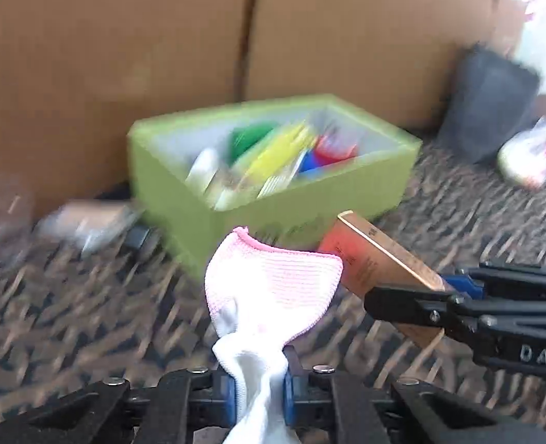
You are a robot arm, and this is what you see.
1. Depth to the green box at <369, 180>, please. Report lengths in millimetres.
Approximately 363 mm.
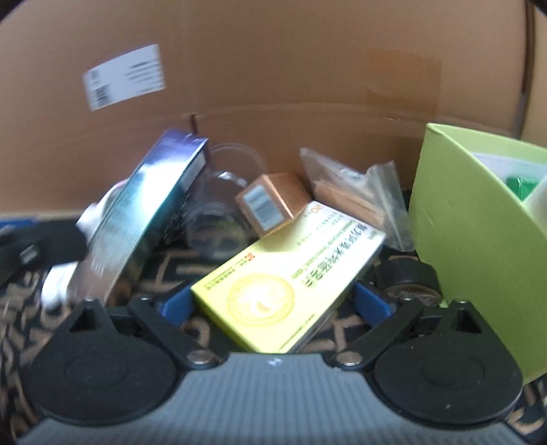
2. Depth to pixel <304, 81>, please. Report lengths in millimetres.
Approximately 163 mm.
